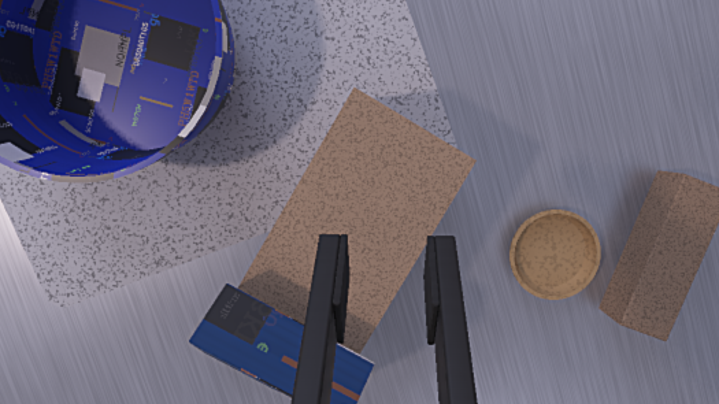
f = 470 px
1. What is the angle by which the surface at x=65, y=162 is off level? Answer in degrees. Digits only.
80
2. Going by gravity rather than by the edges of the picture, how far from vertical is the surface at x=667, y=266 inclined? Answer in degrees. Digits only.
90
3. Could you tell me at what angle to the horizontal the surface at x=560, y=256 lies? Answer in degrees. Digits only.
0
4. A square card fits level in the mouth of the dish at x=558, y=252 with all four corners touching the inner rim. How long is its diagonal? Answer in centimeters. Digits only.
4.7
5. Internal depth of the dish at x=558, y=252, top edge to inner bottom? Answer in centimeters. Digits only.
0.7
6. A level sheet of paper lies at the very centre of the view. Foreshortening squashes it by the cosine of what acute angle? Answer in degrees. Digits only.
8
